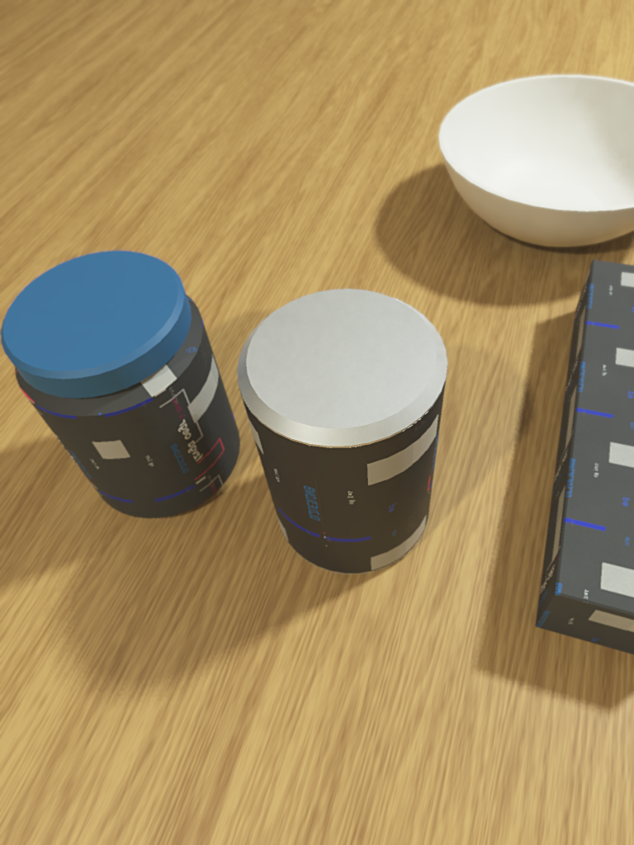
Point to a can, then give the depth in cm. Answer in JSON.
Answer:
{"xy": [347, 423], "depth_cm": 19.0}

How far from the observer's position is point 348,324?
0.217m

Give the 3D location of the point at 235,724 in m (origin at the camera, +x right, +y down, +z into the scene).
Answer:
(-0.033, 0.122, 0.242)

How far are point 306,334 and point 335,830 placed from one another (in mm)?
180

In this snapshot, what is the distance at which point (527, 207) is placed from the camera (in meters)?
0.342

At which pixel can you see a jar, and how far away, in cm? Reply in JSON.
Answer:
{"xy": [125, 380], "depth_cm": 22.4}

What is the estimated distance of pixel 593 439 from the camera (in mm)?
263

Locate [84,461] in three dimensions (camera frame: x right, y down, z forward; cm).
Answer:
(-10.1, 1.7, 26.2)

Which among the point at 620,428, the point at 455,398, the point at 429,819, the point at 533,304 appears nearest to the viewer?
the point at 429,819

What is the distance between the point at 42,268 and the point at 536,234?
0.339 metres

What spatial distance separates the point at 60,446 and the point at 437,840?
0.855 feet

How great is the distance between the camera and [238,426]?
1.093ft

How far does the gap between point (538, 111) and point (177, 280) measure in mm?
337

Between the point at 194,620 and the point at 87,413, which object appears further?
the point at 194,620

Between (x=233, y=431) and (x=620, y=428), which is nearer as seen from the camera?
(x=620, y=428)

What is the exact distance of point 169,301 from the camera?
0.235 m

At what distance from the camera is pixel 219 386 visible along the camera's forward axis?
0.277 metres

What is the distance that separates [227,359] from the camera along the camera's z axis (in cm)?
36.5

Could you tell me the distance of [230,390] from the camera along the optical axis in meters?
0.349
